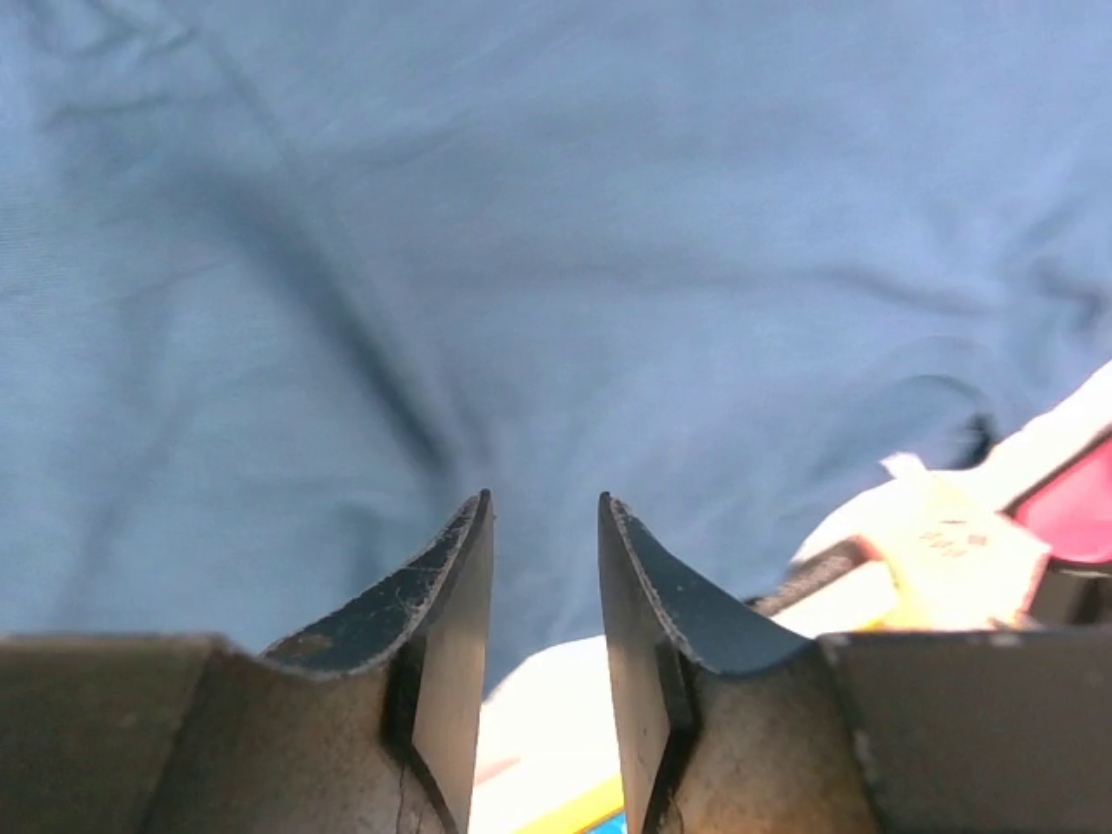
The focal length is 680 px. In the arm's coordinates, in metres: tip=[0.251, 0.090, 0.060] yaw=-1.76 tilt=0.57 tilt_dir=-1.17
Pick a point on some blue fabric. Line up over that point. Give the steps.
Blue fabric: pixel (353, 264)
Spot straight below the gripper: (450, 399)
Gap right in the image ≈ -0.020 m
Gap up in the image ≈ 0.043 m
Image right, in the arm's axes = (cos(yaw), sin(yaw)) = (cos(-1.76), sin(-1.76)) = (-0.188, -0.982)
Image up, in the arm's axes = (-sin(yaw), cos(yaw)) = (0.982, -0.188)
Move = gap right × image right + gap up × image up = -0.020 × (-0.188, -0.982) + 0.043 × (0.982, -0.188) = (0.046, 0.012) m
New position = tip + move = (0.251, 0.090) + (0.046, 0.012) = (0.297, 0.102) m
Length of the move = √(0.046² + 0.012²) = 0.048 m
Lined up before moving (within 0.02 m)? 0.048 ≥ 0.02, so no
